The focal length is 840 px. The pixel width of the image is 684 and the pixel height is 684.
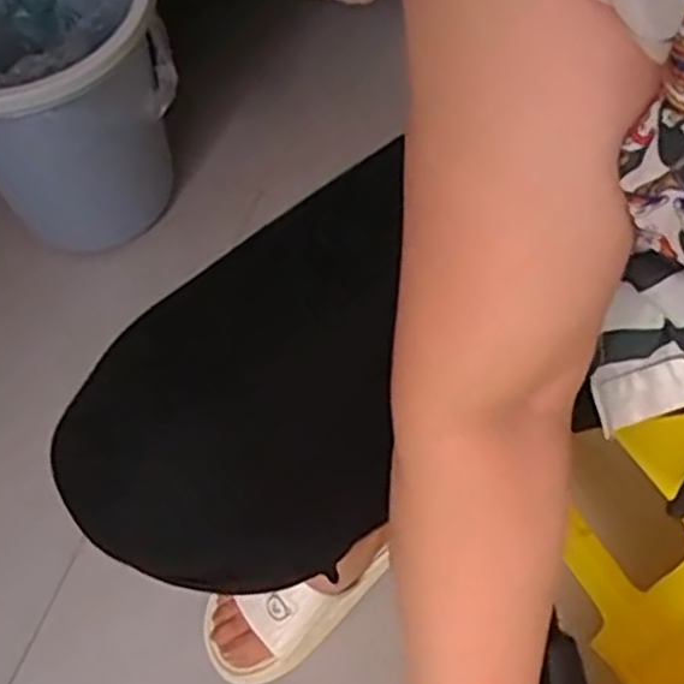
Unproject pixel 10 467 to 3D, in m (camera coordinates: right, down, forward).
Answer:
(-0.334, 0.126, 0.833)

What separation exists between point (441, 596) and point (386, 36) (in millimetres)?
822

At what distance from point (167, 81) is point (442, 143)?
55.0 cm

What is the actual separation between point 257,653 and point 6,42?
61.9 centimetres

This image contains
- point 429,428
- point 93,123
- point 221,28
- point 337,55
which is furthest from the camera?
point 337,55

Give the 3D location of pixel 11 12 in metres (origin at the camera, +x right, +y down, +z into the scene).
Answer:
(-0.315, -0.313, 0.800)

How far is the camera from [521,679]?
340mm

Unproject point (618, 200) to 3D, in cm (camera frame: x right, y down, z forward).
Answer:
(7.9, -4.0, 24.1)

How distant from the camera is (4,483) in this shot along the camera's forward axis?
820 mm

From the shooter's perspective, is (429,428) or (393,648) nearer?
(429,428)

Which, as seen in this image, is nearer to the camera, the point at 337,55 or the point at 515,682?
the point at 515,682

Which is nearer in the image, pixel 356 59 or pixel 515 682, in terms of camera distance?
pixel 515 682

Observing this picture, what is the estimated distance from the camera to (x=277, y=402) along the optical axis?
411 mm

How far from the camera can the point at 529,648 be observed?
338 mm

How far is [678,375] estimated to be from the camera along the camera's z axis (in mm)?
402

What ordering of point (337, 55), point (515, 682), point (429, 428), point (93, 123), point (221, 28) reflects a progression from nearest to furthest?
point (429, 428) < point (515, 682) < point (93, 123) < point (221, 28) < point (337, 55)

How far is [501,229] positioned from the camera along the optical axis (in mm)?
250

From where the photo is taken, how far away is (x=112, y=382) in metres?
0.368

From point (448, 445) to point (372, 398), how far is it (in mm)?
128

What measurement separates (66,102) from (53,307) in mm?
298

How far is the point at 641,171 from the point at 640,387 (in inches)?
7.98

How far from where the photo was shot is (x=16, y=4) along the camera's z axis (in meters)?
0.797

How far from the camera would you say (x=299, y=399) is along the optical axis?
0.416 metres
